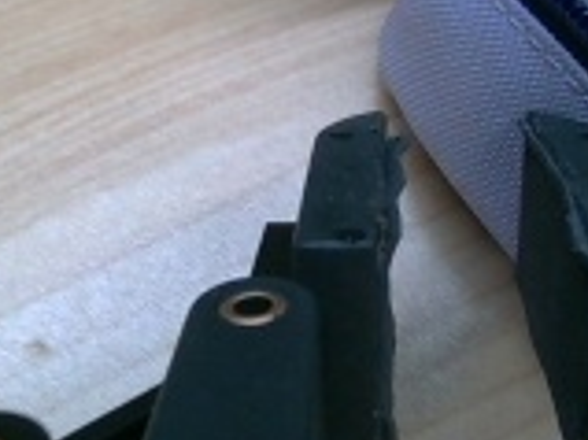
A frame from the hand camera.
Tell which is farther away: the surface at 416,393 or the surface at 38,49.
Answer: the surface at 38,49
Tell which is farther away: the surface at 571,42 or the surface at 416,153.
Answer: the surface at 416,153
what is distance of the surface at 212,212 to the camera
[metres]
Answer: 0.130 m
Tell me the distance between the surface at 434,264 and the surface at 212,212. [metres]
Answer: 0.036 m
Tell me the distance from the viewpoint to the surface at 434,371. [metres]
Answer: 0.119 m
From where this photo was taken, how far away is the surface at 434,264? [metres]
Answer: 0.126 m
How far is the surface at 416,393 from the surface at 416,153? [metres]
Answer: 0.037 m
